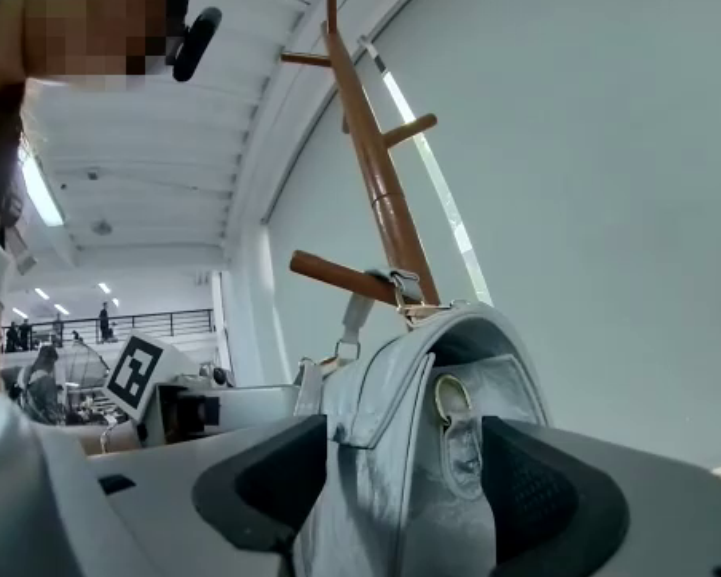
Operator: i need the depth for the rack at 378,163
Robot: 22.1 cm.
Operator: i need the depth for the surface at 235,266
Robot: 264.8 cm.
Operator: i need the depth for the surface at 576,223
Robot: 37.4 cm.
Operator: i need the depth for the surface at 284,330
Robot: 188.9 cm.
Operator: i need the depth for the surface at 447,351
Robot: 9.9 cm.
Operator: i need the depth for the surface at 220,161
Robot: 189.2 cm.
